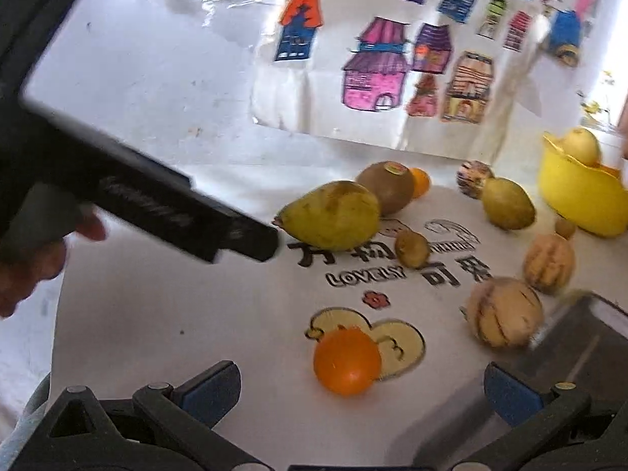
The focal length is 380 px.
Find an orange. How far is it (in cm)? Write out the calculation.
Location: (346, 361)
Edges: (312, 362), (381, 362)
Size in pixels = 381 − 312 = 69 px
True size ≈ 3.4 cm
Depth = focal length × true size / size in pixels = 380 × 3.4 / 69 = 18.7 cm
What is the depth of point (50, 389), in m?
0.131
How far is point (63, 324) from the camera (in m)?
0.166
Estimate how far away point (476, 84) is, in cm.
44.3
